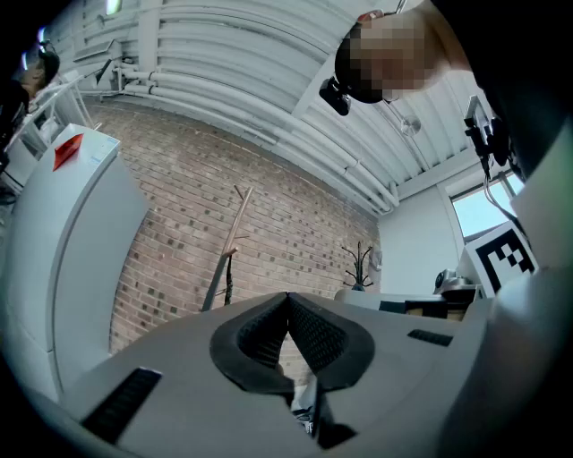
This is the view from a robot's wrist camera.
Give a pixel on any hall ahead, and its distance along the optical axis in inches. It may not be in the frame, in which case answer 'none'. none
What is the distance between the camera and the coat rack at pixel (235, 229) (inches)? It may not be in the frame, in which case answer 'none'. 24.3
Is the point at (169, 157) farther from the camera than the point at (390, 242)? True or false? False.
